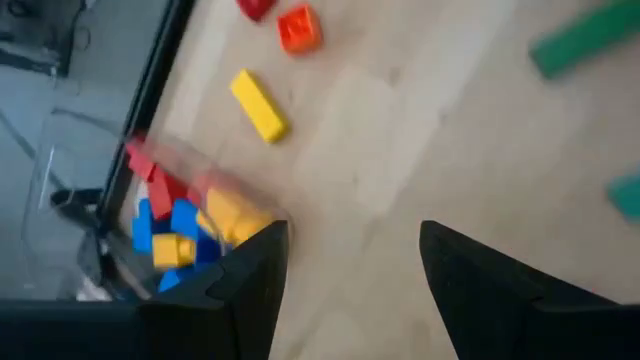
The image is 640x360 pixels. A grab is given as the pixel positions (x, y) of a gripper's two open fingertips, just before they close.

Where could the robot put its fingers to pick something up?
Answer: [[249, 123], [279, 89]]

